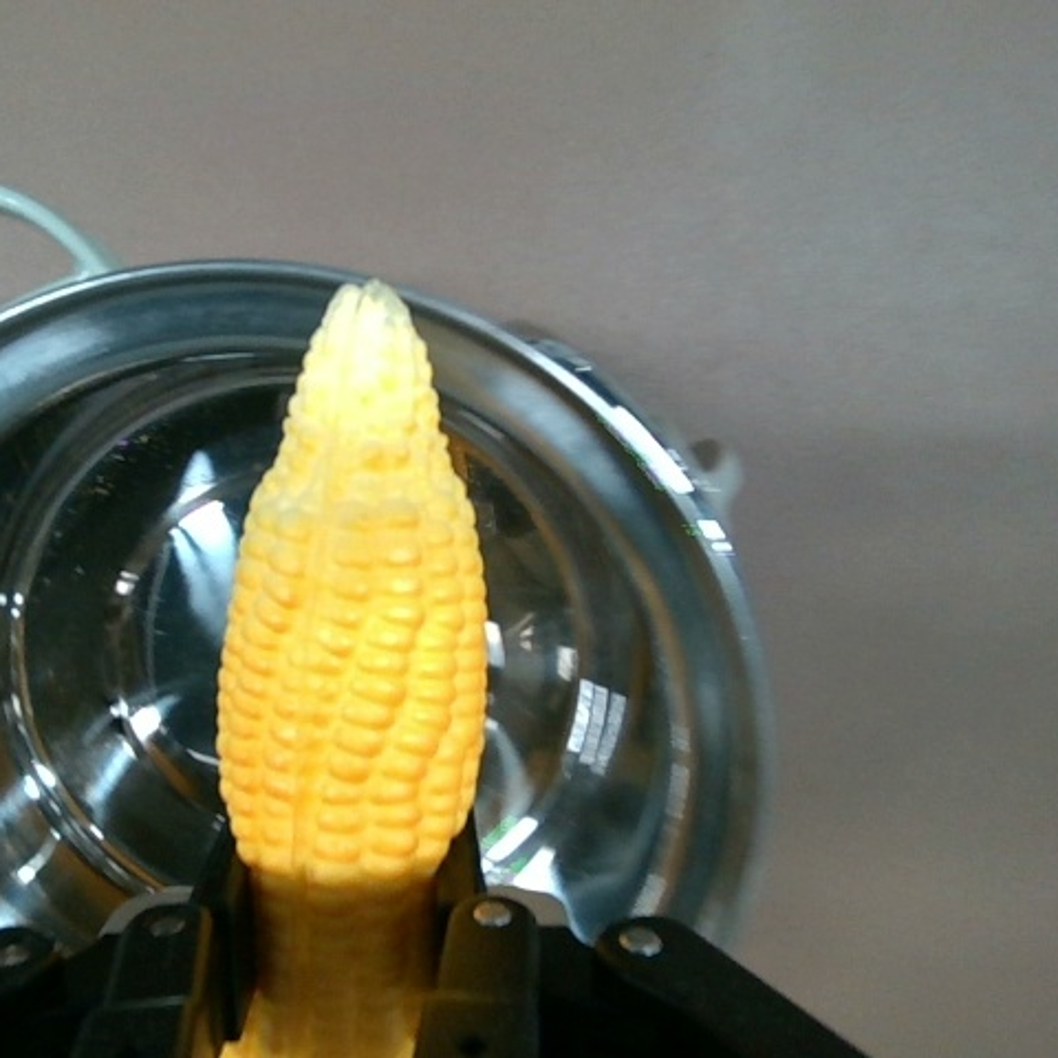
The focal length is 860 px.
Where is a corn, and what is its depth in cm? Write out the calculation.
Pixel: (351, 682)
Opposite edges: (221, 670), (483, 670)
Size in pixels = 483 - 221 = 262 px
Actual size: about 4.0 cm
Distance from the camera = focal length * actual size / size in pixels = 860 * 4.0 / 262 = 13.1 cm
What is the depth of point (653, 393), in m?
0.299
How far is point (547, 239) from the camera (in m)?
0.293
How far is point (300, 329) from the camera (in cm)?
17.4
